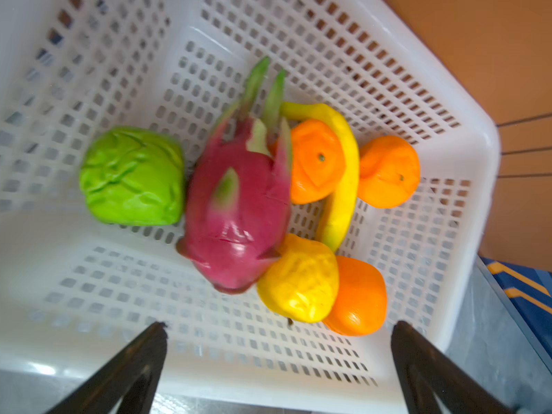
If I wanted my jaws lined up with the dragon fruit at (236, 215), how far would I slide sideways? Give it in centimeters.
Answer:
left 2.6 centimeters
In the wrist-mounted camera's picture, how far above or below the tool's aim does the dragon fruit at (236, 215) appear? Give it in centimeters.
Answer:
up 1.4 centimeters
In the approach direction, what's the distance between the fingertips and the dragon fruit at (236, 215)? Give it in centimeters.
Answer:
about 7.0 centimeters
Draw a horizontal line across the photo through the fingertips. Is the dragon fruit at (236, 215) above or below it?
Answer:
above
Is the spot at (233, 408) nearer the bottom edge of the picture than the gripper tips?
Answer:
yes
